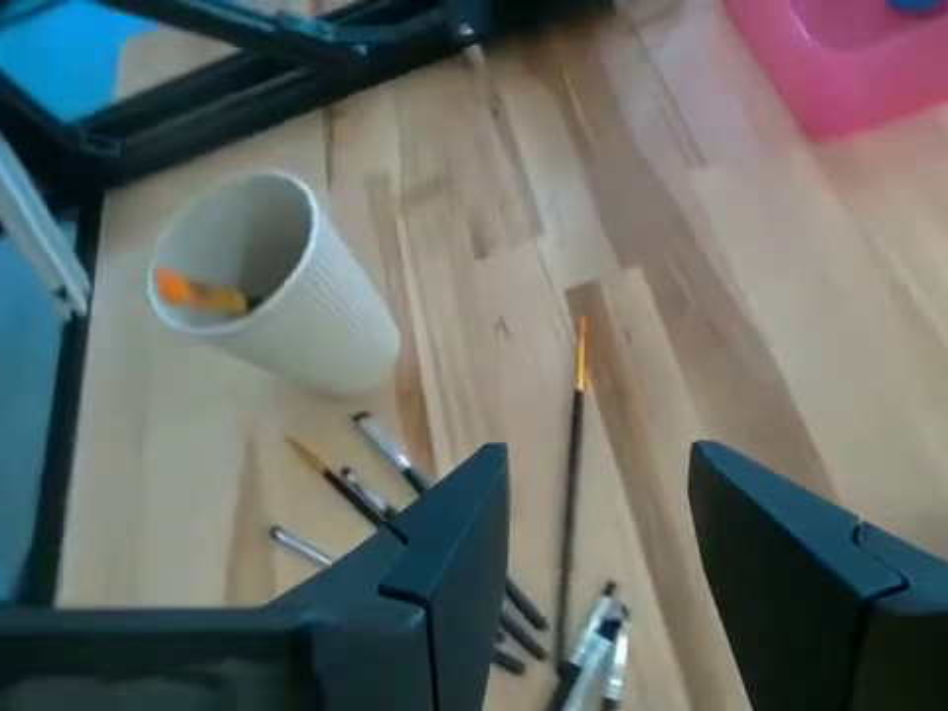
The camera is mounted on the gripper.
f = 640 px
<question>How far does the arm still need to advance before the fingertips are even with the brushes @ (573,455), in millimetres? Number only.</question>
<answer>177</answer>
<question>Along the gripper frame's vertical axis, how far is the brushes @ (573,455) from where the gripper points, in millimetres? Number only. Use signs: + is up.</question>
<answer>-98</answer>
